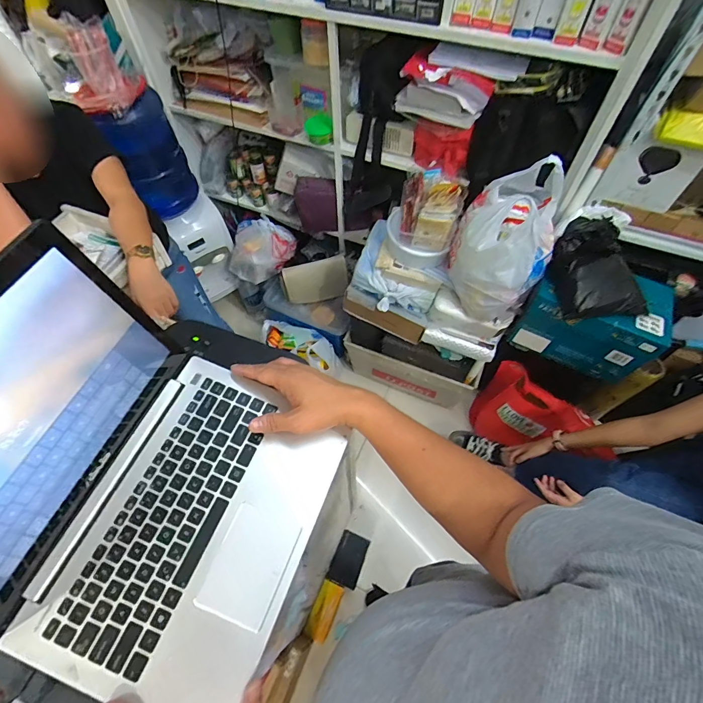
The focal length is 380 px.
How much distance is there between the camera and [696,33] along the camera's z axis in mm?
750

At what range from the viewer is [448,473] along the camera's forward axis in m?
0.430

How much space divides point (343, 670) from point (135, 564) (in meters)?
0.236

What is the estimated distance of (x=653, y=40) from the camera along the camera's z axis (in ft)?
2.492

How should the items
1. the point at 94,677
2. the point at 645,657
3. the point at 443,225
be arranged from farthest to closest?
the point at 443,225 > the point at 94,677 > the point at 645,657

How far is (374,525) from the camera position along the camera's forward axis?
135.1 centimetres

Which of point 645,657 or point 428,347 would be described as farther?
point 428,347

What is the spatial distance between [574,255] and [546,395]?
0.490 meters

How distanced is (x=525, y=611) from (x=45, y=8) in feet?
5.636

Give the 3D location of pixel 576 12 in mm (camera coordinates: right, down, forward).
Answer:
(456, -686, 775)

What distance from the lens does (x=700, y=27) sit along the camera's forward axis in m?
0.740

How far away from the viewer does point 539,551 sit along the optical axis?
0.309 meters

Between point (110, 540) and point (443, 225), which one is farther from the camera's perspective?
point (443, 225)

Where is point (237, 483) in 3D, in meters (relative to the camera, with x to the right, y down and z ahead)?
(-0.134, 0.155, 0.449)

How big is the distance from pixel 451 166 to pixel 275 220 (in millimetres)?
745

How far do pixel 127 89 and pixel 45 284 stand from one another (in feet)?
3.514

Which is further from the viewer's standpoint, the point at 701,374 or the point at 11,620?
the point at 701,374

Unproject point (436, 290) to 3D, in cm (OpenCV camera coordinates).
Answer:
(25.8, -18.5, 115.8)

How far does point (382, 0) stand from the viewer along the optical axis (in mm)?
857

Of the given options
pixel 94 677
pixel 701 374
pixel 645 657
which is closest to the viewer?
pixel 645 657

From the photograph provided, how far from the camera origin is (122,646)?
1.217ft

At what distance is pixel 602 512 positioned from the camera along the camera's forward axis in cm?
32.3

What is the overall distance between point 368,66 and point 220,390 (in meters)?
0.979
